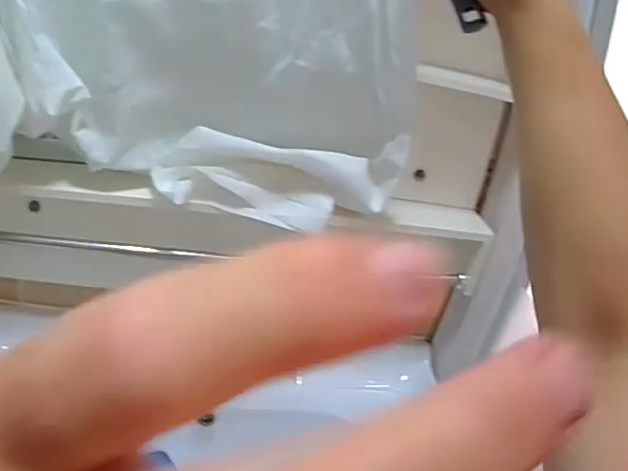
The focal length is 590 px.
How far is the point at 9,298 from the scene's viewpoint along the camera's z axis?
2.928 feet

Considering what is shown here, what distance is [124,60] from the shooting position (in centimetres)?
64.8

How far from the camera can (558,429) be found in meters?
0.071

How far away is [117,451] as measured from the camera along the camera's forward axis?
5.8cm
